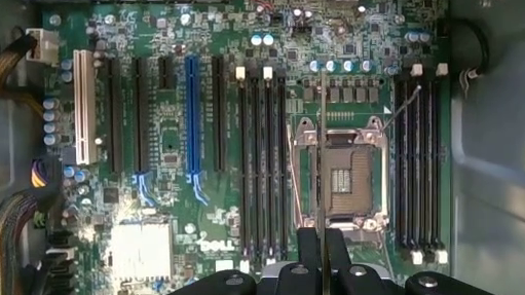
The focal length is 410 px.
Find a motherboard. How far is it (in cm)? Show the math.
Location: (190, 112)
Opposite edges: (62, 169), (448, 138)
Size in the image = √((448 - 62)² + (169 - 138)²) = 387 px
Actual size ≈ 30.5 cm
Depth = focal length × actual size / size in the image = 410 × 30.5 / 387 = 32.3 cm
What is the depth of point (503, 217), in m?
0.257
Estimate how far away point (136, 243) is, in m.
0.316
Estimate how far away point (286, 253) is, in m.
0.320
